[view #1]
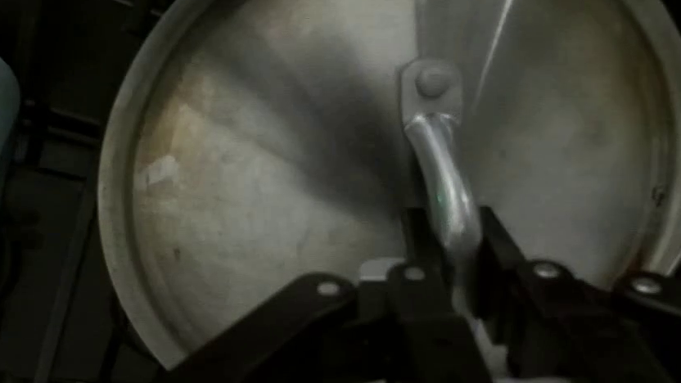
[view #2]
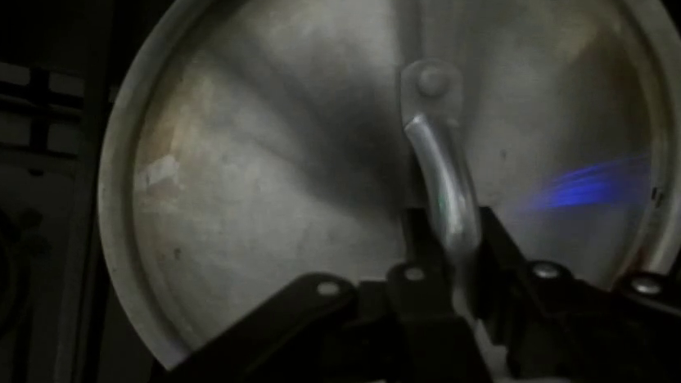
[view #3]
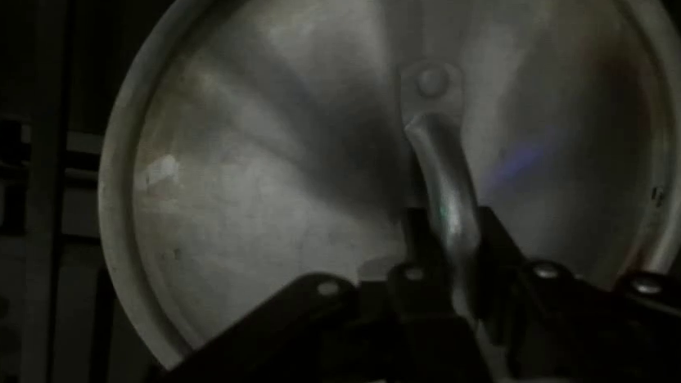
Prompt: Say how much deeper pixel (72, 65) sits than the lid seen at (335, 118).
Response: 33 mm

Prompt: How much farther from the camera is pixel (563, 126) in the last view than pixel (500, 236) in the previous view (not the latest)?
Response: 42 mm

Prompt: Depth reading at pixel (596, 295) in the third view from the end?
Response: 125 mm

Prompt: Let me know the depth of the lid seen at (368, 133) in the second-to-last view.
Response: 183 mm

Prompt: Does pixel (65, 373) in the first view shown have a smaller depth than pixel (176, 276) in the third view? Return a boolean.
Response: false

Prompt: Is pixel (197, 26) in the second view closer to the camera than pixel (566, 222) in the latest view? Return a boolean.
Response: true

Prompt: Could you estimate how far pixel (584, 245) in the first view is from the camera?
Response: 203 mm

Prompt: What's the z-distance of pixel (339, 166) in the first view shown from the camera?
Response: 194 mm

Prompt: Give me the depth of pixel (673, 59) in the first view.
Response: 187 mm

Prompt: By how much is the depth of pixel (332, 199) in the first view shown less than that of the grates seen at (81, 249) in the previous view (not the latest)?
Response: 103 mm

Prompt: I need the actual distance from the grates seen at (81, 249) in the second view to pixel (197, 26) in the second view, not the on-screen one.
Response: 174 mm

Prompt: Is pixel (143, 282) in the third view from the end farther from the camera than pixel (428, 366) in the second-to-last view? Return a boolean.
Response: true

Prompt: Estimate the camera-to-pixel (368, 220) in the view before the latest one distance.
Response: 191 mm

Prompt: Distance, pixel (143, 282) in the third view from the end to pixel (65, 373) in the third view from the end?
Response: 321 mm

